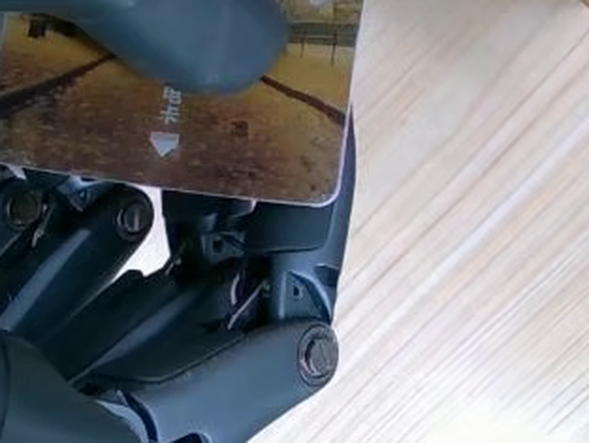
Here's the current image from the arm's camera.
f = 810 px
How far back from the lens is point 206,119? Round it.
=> In this image, the depth of point 206,119 is roughly 0.12 m.
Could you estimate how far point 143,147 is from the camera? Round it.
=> Point 143,147 is at a depth of 0.12 m.
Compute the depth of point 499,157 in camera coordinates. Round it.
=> Relative to the camera, point 499,157 sits at a depth of 0.25 m.
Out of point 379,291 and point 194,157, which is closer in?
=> Between point 379,291 and point 194,157, the one that comes first in depth is point 194,157.
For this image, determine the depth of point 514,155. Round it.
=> From the lens, point 514,155 is about 0.25 m away.
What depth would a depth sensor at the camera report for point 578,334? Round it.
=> The distance from the camera to point 578,334 is 0.31 m.
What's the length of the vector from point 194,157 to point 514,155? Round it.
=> The straight-line distance between point 194,157 and point 514,155 is 0.15 m.
